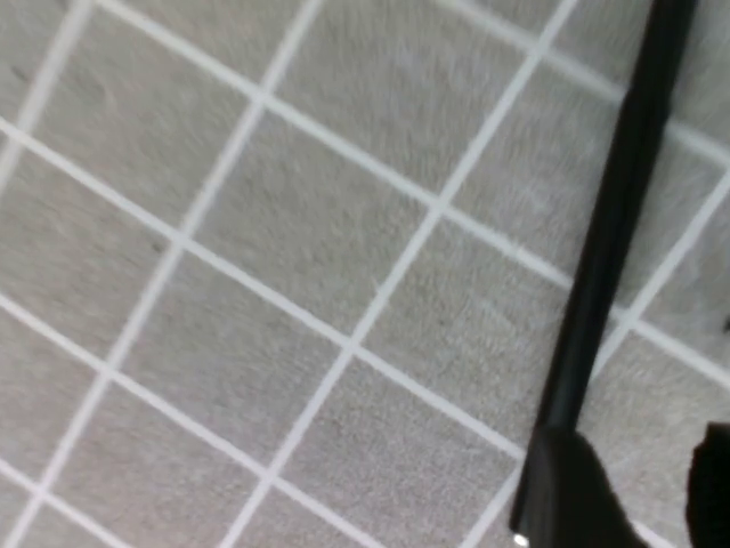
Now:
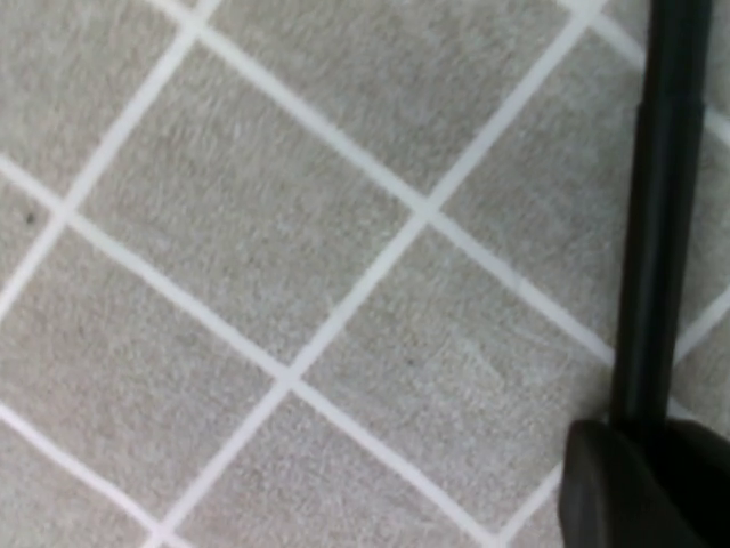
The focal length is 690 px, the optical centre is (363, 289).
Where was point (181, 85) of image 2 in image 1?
[256, 139]
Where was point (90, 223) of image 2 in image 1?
[200, 245]
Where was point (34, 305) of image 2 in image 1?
[163, 310]
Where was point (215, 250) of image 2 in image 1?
[289, 255]
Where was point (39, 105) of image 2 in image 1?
[159, 166]
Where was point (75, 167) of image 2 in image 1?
[187, 206]
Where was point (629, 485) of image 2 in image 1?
on the gripper
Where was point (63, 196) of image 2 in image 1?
[179, 229]
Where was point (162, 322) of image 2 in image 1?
[256, 313]
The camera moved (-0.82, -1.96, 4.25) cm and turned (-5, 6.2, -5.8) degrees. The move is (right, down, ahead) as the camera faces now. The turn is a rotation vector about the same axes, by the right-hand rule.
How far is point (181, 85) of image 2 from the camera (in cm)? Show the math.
In image 1: (256, 139)
Lens distortion: small
Without the rotation = (256, 139) rotated by (5, -6.2, 5.8) degrees = (194, 56)
Parallax in y = 56 - 85 = -29 px
Pixels from centre = 56 - 289 = -233 px
Depth = (focal length × move down - pixels from centre × move ahead) / parallax = (690 × (-1.96) - (-233) × 4.25) / (-29) = (-1352.4 - (-990.25)) / (-29) = -362.15 / (-29) = 12.5 cm
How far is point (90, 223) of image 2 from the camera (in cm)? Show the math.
In image 1: (200, 245)
Lens distortion: small
Without the rotation = (200, 245) rotated by (5, -6.2, 5.8) degrees = (125, 161)
Parallax in y = 161 - 223 = -62 px
Pixels from centre = 161 - 289 = -128 px
Depth = (focal length × move down - pixels from centre × move ahead) / parallax = (690 × (-1.96) - (-128) × 4.25) / (-62) = (-1352.4 - (-544)) / (-62) = -808.4 / (-62) = 13.0 cm
